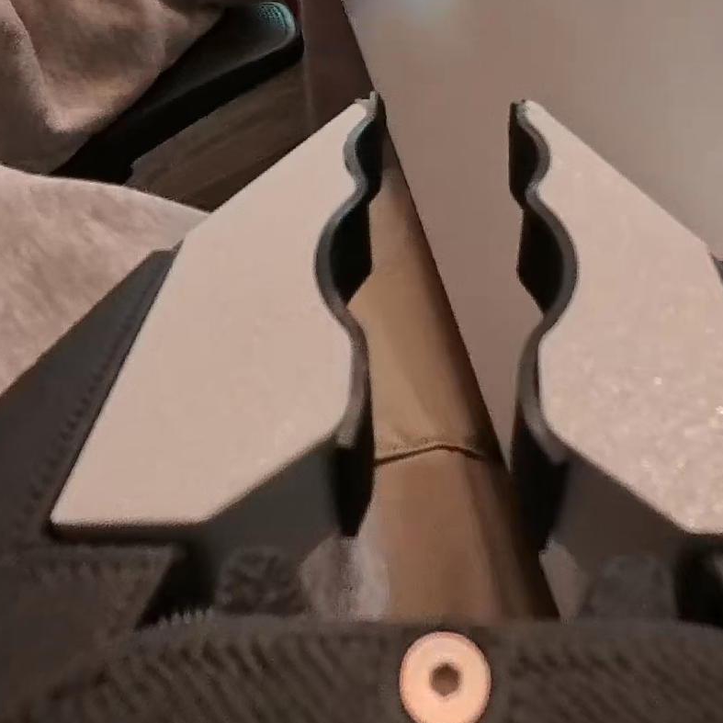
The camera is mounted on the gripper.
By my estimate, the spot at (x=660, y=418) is 3 inches from the camera.
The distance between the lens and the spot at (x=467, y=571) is 7 inches.
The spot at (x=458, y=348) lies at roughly 9 inches from the camera.
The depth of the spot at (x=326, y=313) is 3 inches.
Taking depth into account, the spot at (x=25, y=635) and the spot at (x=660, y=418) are 2 inches apart.
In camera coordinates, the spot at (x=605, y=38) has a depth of 10 inches.
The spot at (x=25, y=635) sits 3 inches from the camera.
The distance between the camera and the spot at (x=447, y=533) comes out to 8 inches.
